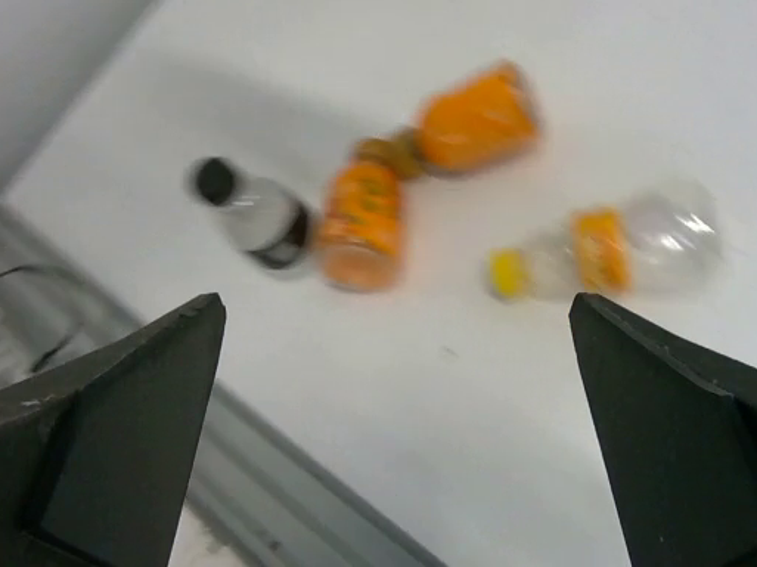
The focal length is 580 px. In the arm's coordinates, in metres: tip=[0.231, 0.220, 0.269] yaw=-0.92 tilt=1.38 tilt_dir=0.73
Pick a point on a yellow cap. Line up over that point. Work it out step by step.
Yellow cap: at (508, 270)
Spot straight below the gripper: (541, 450)
Error right in the picture ≈ -0.008 m
Error up in the picture ≈ 0.123 m
Picture right, in the arm's axes = (cos(yaw), sin(yaw)) = (cos(-0.92), sin(-0.92)) = (0.606, -0.796)
Picture up, in the arm's axes = (-sin(yaw), cos(yaw)) = (0.796, 0.606)
Move = error right × picture right + error up × picture up = -0.008 × (0.606, -0.796) + 0.123 × (0.796, 0.606) = (0.093, 0.081) m
New position = tip + move = (0.231, 0.220) + (0.093, 0.081) = (0.324, 0.301) m
Distance to move = √(0.093² + 0.081²) = 0.123 m
Lined up to begin with (within 0.02 m)? 0.123 ≥ 0.02, so no
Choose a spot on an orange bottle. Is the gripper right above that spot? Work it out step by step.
Orange bottle: at (360, 242)
Spot straight below the gripper: (541, 450)
Error right in the picture ≈ -0.098 m
Error up in the picture ≈ 0.131 m
Picture right, in the arm's axes = (cos(yaw), sin(yaw)) = (cos(-0.92), sin(-0.92)) = (0.606, -0.796)
Picture up, in the arm's axes = (-sin(yaw), cos(yaw)) = (0.796, 0.606)
Move = error right × picture right + error up × picture up = -0.098 × (0.606, -0.796) + 0.131 × (0.796, 0.606) = (0.045, 0.157) m
New position = tip + move = (0.231, 0.220) + (0.045, 0.157) = (0.276, 0.377) m
Distance to move = √(0.045² + 0.157²) = 0.163 m
Lined up (within 0.02 m)? 0.163 ≥ 0.02, so no
